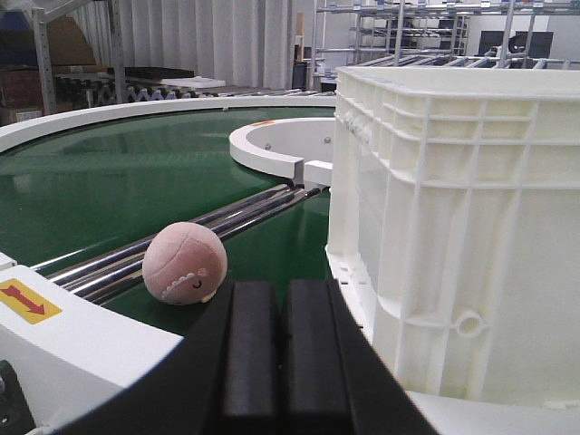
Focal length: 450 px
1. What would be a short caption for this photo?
Fuzzy pink object beside a white plastic bin
2. Need the closer of the white box seen at (452, 227) and the green counter seen at (108, 182) to the camera. Use a full sentence.
Between the white box seen at (452, 227) and the green counter seen at (108, 182), the one that comes first in depth is the white box.
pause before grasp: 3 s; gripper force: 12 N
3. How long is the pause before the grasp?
The pause before the grasp is 3 seconds.
4. Planning a pinch grasp on the pink plush ball seen at (186, 264): how wide is it (m)? Roughly is fine. Use a full sentence.
The physical width of the pink plush ball seen at (186, 264) comes out to 0.08 metres.
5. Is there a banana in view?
No, there is no banana in view.
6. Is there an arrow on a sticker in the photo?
Yes, there is an arrow on a sticker at the left.
7. What's the distance to the pink plush ball seen at (186, 264) from the camera position (m)? Roughly is fine. Use a full sentence.
The distance between the lens and the pink plush ball seen at (186, 264) is 0.42 metres.
